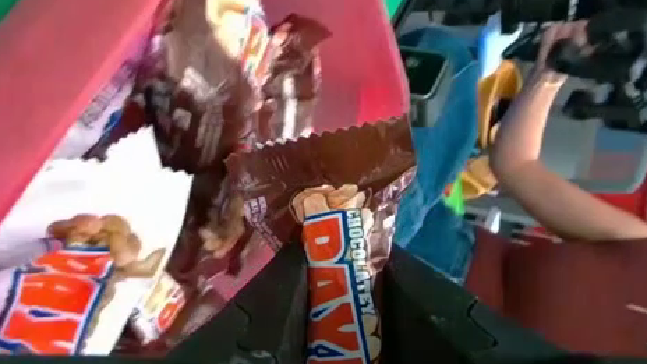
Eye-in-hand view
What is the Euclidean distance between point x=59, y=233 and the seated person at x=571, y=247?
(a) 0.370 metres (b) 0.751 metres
b
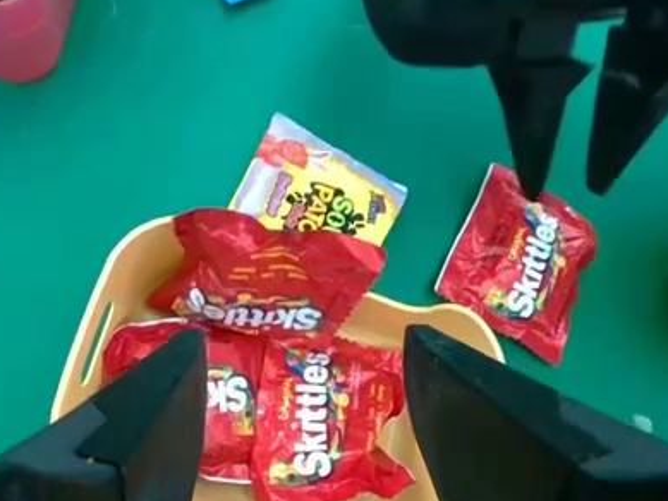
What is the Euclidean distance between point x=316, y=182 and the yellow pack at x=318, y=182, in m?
0.001 metres
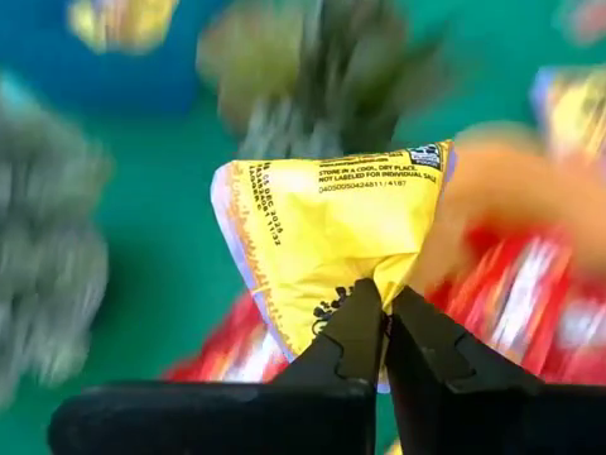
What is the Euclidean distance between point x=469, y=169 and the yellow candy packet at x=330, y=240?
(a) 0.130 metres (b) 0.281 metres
a
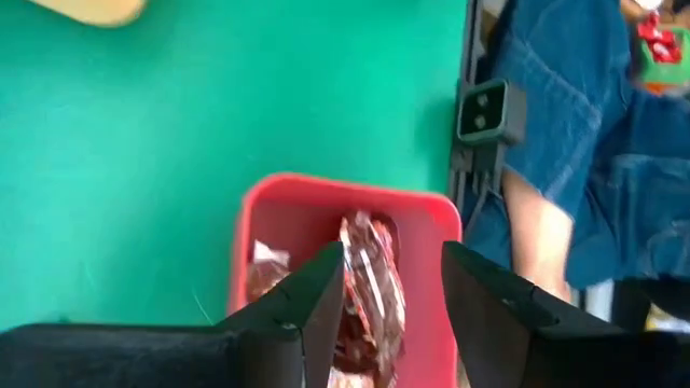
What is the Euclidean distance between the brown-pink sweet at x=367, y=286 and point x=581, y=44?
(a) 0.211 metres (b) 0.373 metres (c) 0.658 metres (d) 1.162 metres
b
